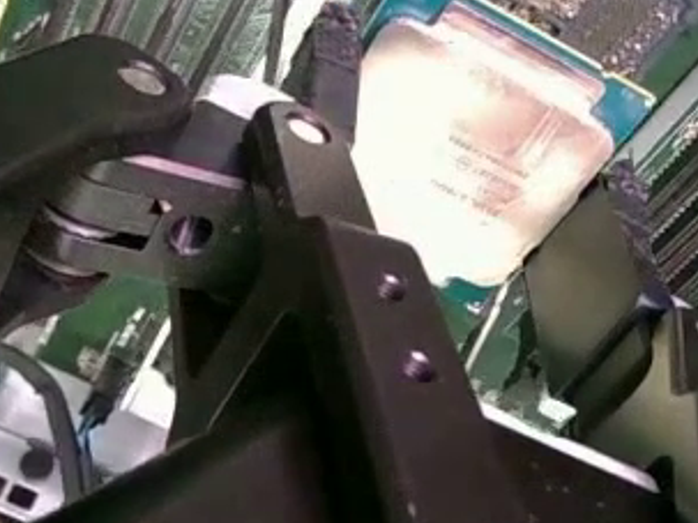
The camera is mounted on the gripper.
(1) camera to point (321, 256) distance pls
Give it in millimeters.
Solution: 85
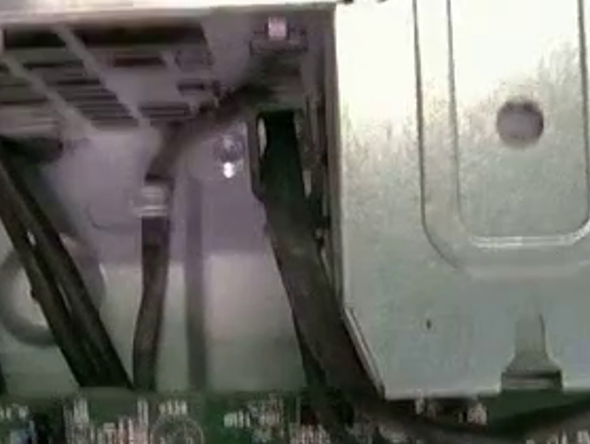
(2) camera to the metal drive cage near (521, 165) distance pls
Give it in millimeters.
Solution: 113
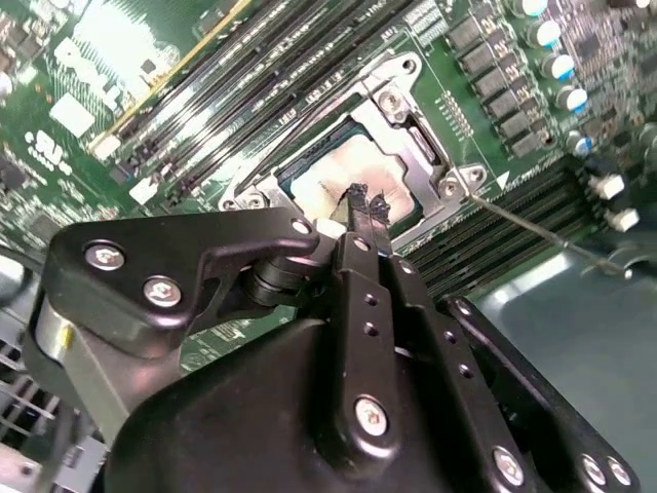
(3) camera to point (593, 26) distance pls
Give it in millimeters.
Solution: 148
